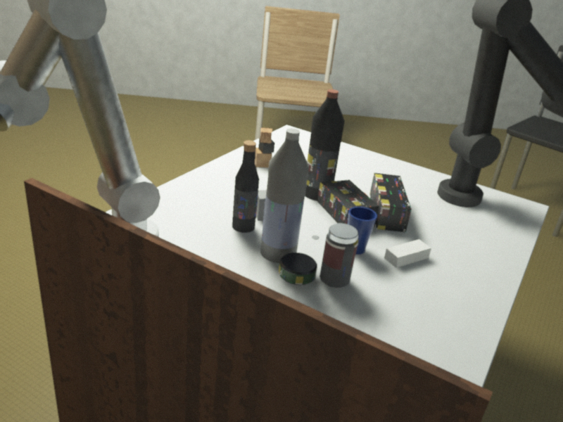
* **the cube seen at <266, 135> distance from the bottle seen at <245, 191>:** 0.41 m
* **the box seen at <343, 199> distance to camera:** 1.42 m
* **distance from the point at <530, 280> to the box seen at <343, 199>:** 1.39 m
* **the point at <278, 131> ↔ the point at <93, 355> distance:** 1.07 m
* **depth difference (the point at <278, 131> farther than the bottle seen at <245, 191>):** 0.71 m
